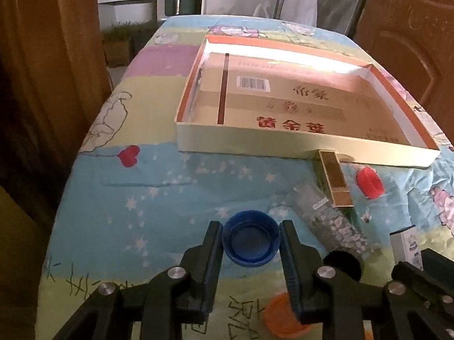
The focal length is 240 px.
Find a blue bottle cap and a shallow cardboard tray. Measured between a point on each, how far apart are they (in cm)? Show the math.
Blue bottle cap: pixel (251, 244), depth ≈ 11.8 cm
Shallow cardboard tray: pixel (255, 139), depth ≈ 19.8 cm
Offset in the image plane ≈ 6.4 cm
Depth offset = 19.8 - 11.8 = 8.0 cm
Straight-line distance = sqrt(offset in the image plane^2 + depth offset^2) = sqrt(6.4^2 + 8.0^2) = 10.2 cm
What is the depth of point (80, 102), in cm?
19.5
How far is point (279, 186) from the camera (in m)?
0.196
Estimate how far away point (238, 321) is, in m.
0.122
